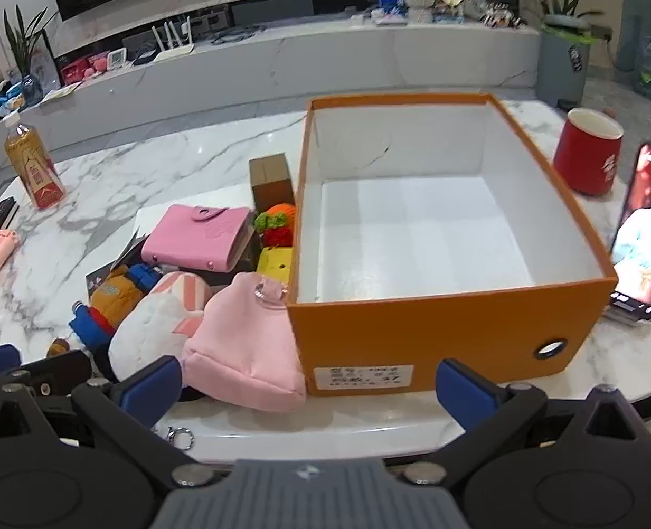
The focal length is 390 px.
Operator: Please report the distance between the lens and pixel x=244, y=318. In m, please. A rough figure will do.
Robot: 0.29 metres.
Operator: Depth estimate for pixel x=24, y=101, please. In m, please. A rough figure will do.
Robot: 1.41 metres.
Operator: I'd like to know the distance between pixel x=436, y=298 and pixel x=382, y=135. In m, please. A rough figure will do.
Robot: 0.30 metres.
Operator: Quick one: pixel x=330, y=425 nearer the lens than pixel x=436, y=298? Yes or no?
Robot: No.
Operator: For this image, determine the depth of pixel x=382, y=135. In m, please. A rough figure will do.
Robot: 0.45 metres.
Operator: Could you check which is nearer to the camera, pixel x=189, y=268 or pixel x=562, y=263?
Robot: Pixel x=562, y=263.
